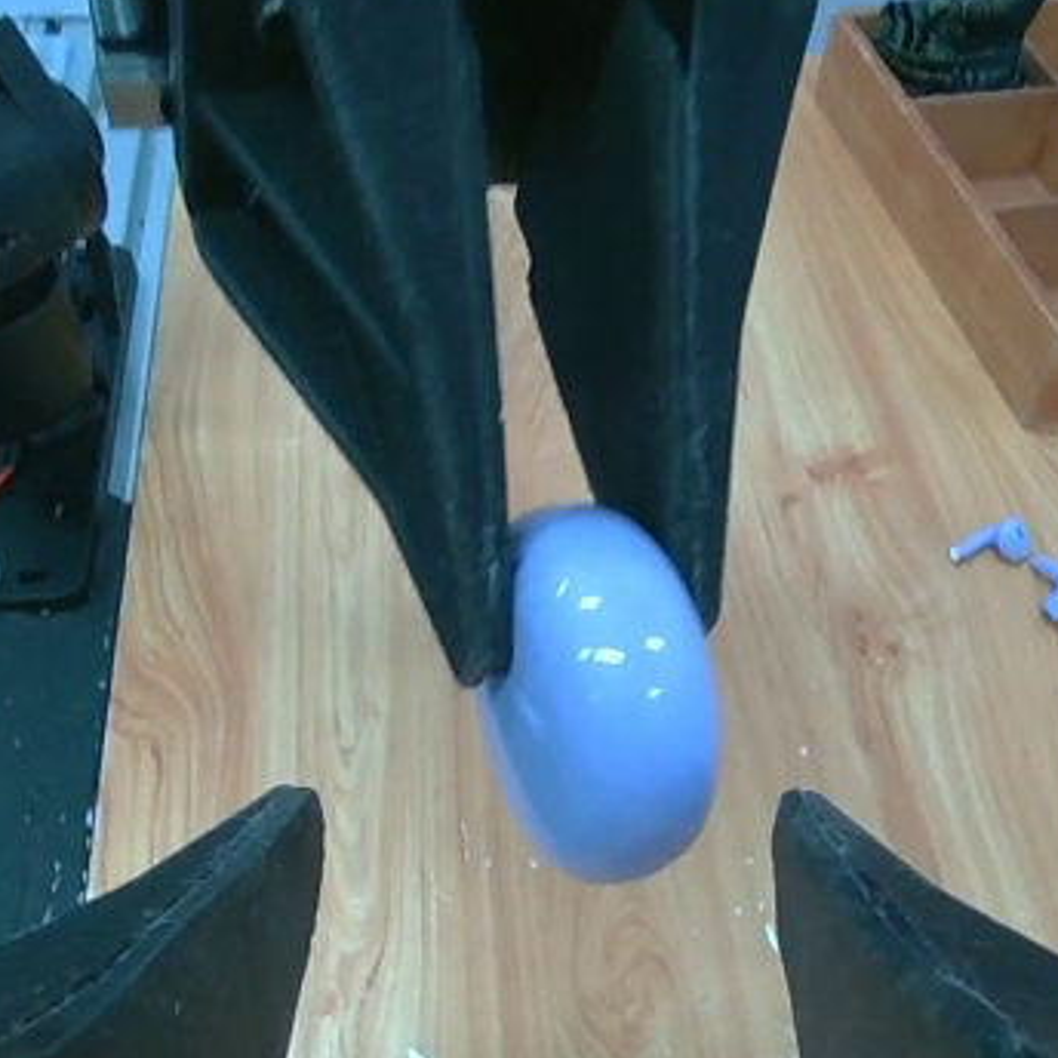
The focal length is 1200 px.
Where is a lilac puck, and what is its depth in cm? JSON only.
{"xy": [601, 724], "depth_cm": 13.7}
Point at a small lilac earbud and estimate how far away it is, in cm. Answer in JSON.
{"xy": [1013, 545], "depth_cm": 46.6}
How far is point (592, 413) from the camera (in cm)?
16.5
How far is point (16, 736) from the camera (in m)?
0.397
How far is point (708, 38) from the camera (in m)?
0.126
